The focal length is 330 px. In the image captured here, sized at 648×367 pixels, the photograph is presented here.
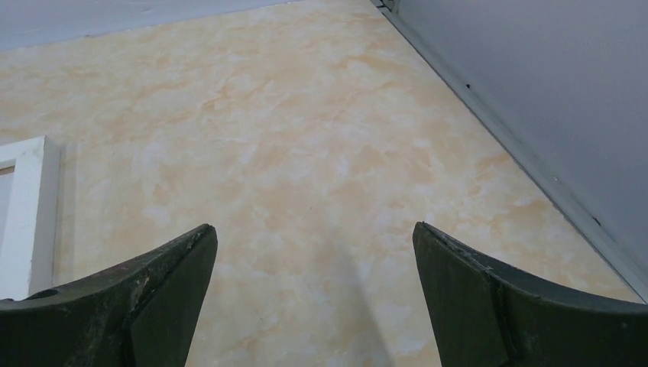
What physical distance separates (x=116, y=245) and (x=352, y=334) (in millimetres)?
181

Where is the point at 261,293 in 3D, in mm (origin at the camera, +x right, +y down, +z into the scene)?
(-42, 72, 220)

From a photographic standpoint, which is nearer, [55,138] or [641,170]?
[641,170]

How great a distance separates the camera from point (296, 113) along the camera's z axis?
32.1cm

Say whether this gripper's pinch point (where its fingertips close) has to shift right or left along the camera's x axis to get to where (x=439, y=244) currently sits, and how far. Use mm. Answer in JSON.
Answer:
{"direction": "right", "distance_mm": 46}

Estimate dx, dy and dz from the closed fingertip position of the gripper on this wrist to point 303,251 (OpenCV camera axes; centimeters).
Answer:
(-1.1, 2.7, 8.8)

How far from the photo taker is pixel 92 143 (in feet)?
0.98

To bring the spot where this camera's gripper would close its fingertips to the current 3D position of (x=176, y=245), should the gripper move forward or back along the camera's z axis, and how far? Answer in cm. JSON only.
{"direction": "back", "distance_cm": 3.5}

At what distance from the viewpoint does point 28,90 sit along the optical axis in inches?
13.55

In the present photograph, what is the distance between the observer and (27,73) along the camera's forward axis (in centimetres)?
36.2

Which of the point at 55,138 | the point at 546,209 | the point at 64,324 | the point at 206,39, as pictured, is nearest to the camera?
the point at 64,324

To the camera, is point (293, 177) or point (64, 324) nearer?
point (64, 324)

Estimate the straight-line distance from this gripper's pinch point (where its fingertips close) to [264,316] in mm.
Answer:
96

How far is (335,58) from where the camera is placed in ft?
1.23

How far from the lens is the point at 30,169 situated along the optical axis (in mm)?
257

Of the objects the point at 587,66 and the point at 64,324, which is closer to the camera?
the point at 64,324

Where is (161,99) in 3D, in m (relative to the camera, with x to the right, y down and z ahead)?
(-0.165, -0.087, 0.334)

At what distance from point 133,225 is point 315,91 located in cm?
20.8

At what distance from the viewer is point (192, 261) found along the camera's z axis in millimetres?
120

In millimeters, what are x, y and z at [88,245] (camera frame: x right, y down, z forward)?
(-174, 44, 241)

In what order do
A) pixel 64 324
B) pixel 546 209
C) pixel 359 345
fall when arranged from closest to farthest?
1. pixel 64 324
2. pixel 359 345
3. pixel 546 209

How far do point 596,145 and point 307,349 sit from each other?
0.28 m

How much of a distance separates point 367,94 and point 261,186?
0.492 ft

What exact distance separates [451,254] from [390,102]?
245 mm

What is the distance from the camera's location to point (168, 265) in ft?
0.33

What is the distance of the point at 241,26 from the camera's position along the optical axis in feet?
1.36

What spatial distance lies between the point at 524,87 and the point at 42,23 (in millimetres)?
551
